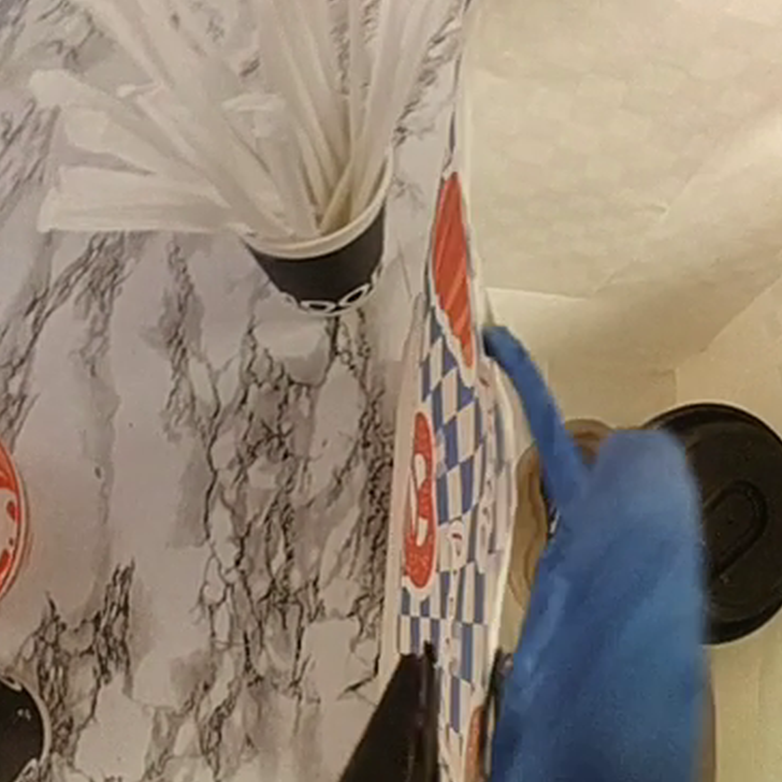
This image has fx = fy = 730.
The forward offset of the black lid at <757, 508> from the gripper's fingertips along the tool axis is 5 inches.
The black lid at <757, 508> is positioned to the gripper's right.
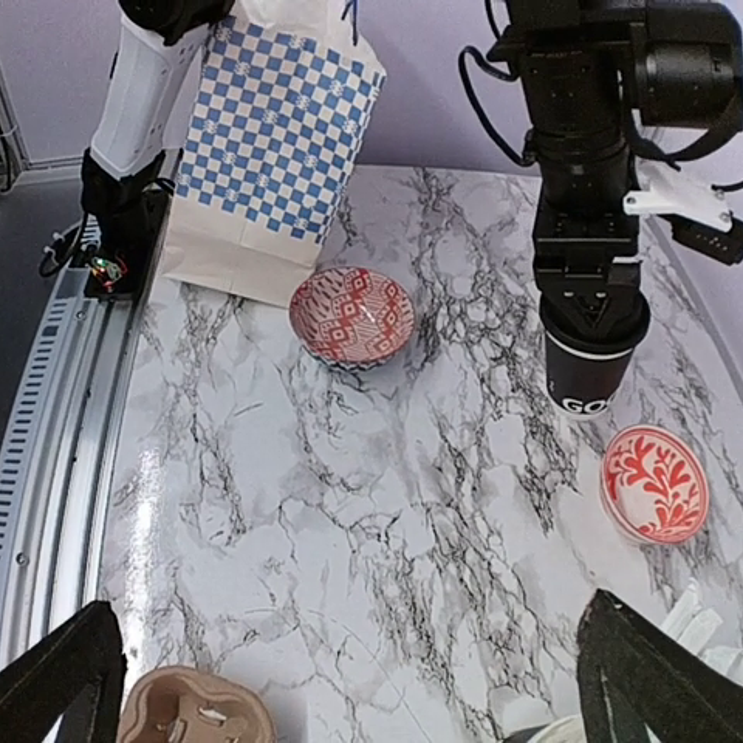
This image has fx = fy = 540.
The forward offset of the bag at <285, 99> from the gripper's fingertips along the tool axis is 15 inches.
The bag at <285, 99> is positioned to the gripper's left.
